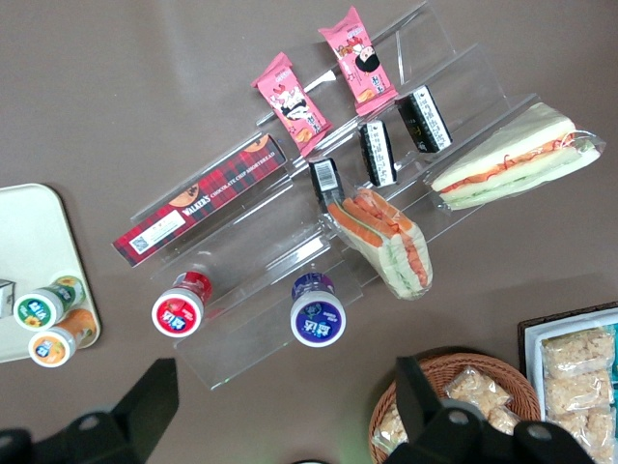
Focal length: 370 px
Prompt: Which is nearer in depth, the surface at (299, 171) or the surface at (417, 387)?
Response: surface at (417, 387)

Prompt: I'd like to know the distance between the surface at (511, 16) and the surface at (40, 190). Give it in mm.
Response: 733

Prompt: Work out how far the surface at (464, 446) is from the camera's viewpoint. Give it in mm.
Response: 85

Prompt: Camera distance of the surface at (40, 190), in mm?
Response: 542

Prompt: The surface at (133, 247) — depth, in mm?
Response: 461

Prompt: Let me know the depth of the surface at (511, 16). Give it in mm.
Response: 533

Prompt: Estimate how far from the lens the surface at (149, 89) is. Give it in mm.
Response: 525

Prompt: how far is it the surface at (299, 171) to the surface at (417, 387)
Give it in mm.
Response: 459

